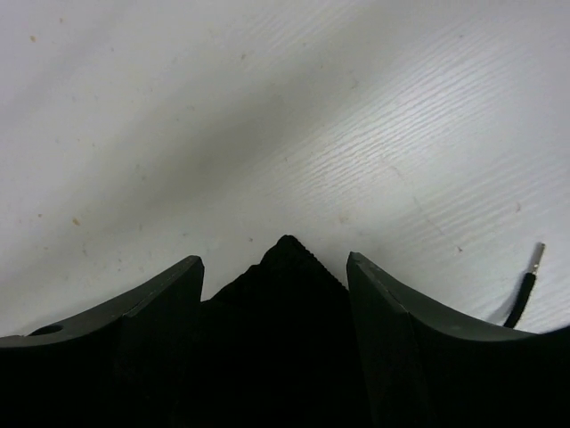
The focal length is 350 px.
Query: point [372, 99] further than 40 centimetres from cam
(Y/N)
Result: N
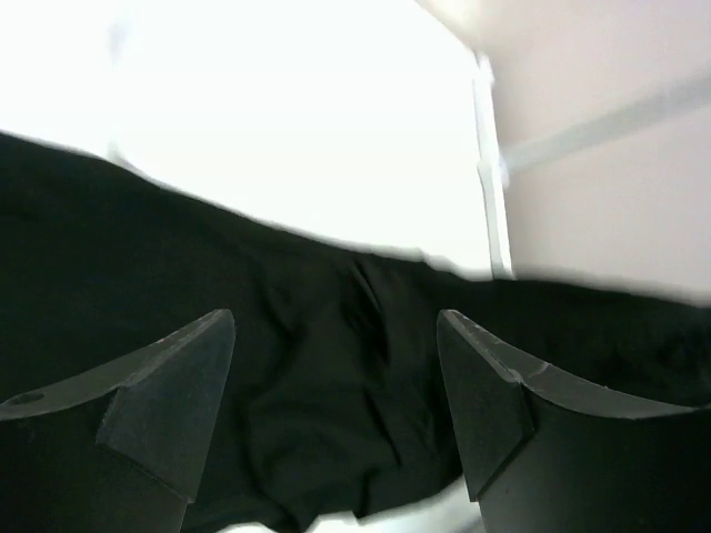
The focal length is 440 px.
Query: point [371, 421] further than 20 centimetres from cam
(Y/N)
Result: Y
